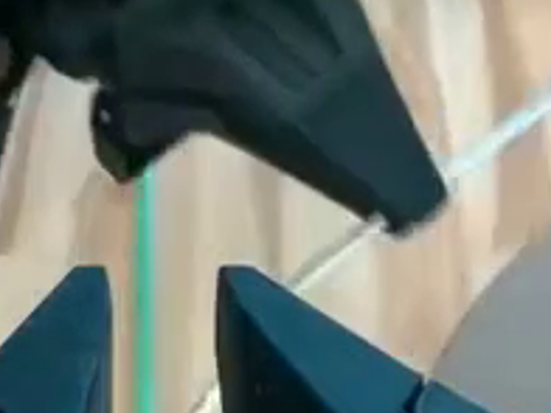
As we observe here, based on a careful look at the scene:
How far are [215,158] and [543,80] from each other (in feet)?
0.581

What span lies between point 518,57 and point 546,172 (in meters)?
0.080

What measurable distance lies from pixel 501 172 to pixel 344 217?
7.8 cm

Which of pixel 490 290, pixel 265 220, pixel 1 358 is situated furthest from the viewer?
pixel 265 220

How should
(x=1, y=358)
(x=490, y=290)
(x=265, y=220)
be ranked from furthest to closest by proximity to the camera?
(x=265, y=220) → (x=490, y=290) → (x=1, y=358)

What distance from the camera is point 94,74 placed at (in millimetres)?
230

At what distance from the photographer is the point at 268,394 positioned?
89mm

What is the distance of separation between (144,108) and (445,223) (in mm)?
259

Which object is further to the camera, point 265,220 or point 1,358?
point 265,220

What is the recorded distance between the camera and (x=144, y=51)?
0.660ft

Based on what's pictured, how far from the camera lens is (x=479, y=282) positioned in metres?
0.441

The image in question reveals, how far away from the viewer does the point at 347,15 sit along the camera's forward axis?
0.215 m

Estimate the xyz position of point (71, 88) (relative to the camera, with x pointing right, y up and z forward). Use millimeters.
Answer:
(-139, 80, 607)

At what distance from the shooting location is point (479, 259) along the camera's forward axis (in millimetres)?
448

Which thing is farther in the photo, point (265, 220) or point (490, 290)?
point (265, 220)

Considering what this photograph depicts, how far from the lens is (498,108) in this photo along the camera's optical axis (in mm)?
501

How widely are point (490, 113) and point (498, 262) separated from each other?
9.2cm

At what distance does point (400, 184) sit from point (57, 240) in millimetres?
347

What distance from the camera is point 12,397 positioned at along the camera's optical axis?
0.071 metres

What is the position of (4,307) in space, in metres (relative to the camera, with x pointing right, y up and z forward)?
(-0.153, -0.057, 0.501)

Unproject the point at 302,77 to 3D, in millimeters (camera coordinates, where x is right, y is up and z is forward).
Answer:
(5, 29, 211)

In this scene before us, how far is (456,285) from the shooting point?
1.452 feet
